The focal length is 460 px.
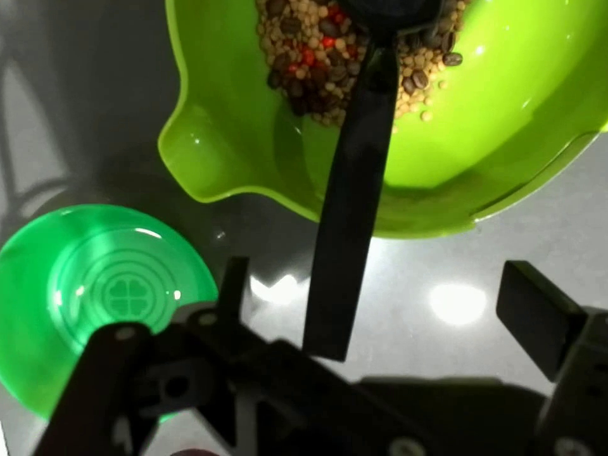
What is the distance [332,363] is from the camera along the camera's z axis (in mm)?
291

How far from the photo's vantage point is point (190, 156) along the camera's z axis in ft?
0.64

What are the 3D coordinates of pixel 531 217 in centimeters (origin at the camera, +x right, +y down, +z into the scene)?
(13.6, -0.6, 28.3)

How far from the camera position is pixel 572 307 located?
129 millimetres

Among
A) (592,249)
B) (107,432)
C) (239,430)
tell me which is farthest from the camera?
(592,249)

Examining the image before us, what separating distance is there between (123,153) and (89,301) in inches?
3.52

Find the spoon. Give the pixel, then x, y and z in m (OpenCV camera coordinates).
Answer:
(356,171), at (0.018, -0.020, 0.161)

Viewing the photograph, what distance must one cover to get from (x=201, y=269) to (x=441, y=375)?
165mm

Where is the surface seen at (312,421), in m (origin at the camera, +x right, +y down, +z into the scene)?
(0.001, 0.032, 0.077)

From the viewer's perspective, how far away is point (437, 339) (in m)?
0.29

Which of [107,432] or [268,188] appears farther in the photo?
[268,188]

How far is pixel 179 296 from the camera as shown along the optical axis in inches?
10.78

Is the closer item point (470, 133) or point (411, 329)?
point (470, 133)

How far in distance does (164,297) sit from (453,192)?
0.17 metres

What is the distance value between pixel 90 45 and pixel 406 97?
17.7 centimetres

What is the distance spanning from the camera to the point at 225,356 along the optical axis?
0.10 meters

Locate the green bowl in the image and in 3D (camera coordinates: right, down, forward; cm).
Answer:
[95, 285], at (-12.2, 3.4, 26.9)

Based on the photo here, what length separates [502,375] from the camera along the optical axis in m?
0.30

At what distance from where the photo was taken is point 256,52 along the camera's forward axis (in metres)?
0.25
